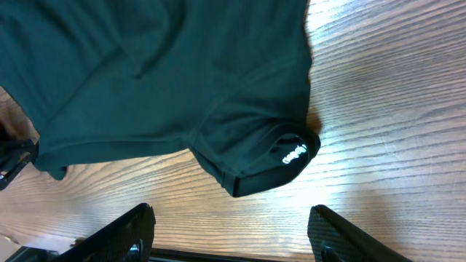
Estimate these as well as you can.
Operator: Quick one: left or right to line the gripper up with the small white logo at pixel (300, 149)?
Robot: right
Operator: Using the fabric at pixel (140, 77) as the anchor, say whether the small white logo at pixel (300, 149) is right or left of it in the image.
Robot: right
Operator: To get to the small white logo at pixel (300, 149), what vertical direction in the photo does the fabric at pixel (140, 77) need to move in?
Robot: down
